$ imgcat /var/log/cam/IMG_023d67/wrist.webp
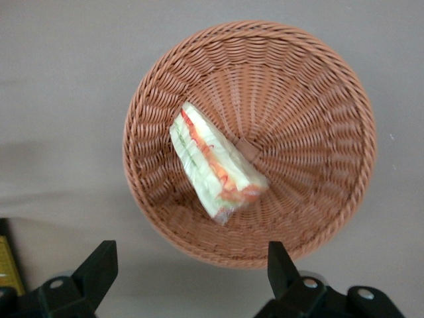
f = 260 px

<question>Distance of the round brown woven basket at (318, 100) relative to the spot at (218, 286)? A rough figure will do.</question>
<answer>31 cm</answer>
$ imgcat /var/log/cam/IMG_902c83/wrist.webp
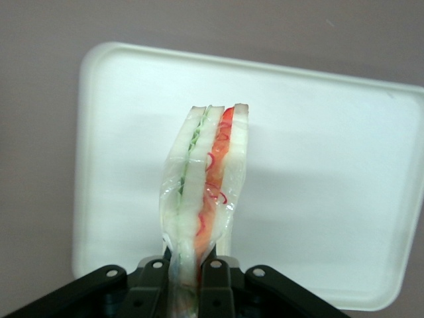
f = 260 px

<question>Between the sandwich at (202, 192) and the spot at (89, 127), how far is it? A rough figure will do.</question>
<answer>19 cm</answer>
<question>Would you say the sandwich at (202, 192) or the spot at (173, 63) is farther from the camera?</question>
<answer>The spot at (173, 63)</answer>
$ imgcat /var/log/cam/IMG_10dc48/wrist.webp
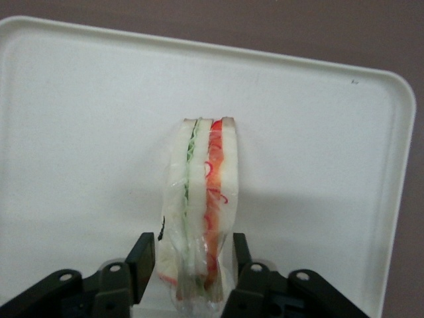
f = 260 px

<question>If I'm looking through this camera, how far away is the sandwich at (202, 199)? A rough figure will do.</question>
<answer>16 cm</answer>
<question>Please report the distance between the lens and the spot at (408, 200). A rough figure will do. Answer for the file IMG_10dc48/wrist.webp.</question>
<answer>24 cm</answer>
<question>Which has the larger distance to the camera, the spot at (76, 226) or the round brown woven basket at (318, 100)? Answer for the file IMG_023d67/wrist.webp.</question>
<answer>The spot at (76, 226)</answer>
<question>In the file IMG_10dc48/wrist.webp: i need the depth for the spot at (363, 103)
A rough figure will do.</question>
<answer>24 cm</answer>
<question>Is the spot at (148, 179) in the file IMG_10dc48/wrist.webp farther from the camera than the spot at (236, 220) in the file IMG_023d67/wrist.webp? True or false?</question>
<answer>False</answer>
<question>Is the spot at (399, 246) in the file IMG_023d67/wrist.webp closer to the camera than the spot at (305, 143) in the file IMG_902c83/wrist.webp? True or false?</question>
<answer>False</answer>
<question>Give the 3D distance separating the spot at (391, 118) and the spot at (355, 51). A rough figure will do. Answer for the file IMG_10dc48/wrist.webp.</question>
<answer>7 cm</answer>
